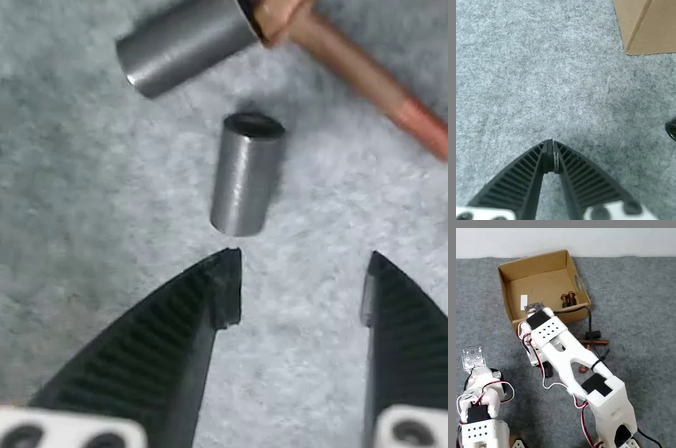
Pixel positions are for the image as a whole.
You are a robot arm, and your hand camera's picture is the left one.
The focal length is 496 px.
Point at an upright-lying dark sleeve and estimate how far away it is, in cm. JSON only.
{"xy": [245, 171], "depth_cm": 14.2}
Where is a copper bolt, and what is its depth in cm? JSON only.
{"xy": [354, 63], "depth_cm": 13.3}
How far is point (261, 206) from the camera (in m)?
0.15
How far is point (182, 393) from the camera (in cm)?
8.8
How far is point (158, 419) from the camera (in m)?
0.08
